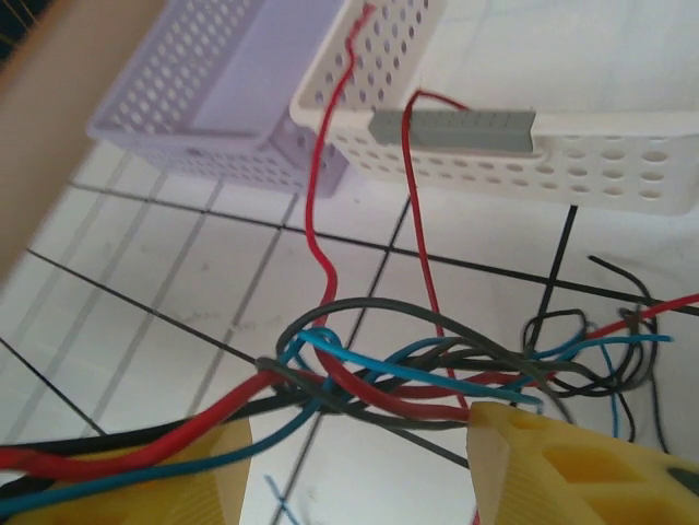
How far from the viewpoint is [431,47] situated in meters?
0.334

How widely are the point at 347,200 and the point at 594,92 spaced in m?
0.168

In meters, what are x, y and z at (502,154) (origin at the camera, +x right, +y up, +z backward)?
(0.070, 0.051, -0.196)

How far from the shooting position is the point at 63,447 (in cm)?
6.7

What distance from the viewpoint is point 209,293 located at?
34.7 centimetres

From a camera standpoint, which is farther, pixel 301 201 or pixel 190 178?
pixel 190 178

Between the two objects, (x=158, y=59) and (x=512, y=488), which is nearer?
(x=512, y=488)

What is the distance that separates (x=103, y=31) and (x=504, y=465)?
790mm

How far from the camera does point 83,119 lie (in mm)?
634

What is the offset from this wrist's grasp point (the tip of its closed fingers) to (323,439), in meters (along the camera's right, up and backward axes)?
(-0.017, -0.064, -0.154)

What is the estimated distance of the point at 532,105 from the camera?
269 mm

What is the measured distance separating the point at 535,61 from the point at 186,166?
0.296 metres

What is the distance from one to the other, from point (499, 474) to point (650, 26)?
0.958ft

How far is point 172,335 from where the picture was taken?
1.140ft

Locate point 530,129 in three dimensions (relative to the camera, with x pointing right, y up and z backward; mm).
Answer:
(72, 54, -170)

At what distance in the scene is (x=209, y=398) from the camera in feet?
0.987

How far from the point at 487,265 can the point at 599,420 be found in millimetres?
94

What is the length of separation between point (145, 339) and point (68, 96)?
1.511 feet

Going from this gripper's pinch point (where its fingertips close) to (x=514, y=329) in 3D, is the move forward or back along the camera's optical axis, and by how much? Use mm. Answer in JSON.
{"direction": "forward", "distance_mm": 129}

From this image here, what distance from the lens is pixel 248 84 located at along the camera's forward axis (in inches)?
17.74

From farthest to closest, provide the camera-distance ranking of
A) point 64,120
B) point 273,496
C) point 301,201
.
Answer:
1. point 64,120
2. point 301,201
3. point 273,496

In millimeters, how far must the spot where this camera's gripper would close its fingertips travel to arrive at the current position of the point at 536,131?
136

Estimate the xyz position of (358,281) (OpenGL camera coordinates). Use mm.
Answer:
(6, -9, -282)

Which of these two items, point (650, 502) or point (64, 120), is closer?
point (650, 502)

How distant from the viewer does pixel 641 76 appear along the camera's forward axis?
0.792 ft

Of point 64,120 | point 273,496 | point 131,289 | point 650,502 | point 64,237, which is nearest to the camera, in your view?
point 650,502

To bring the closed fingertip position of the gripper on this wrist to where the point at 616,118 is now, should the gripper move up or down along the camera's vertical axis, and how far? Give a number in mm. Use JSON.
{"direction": "up", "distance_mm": 88}
